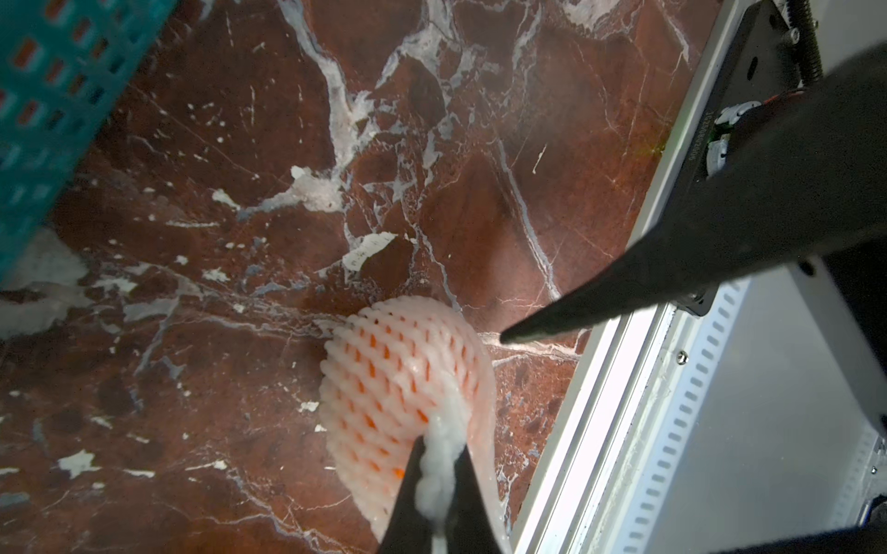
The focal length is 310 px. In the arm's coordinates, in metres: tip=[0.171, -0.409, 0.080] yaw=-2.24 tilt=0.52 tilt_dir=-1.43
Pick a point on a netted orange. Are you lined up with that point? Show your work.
Netted orange: at (383, 380)
Where the gripper would land: (393, 369)
Error right in the image ≈ -0.015 m
Error up in the image ≈ 0.020 m, ignoring height (the point only appears below the landing spot because of the viewpoint)
Image right, in the arm's axes = (cos(yaw), sin(yaw)) = (cos(-2.24), sin(-2.24)) = (-0.620, -0.784)
Image up, in the arm's axes = (-sin(yaw), cos(yaw)) = (0.784, -0.620)
Move = error right * image right + error up * image up = -0.015 * (-0.620, -0.784) + 0.020 * (0.784, -0.620) = (0.025, -0.001) m
New position = tip + move = (0.171, -0.409) + (0.025, -0.001) = (0.196, -0.410) m
Length of the move = sqrt(0.025^2 + (-0.001)^2) = 0.025 m
Lined up (within 0.02 m)? 0.025 >= 0.02, so no
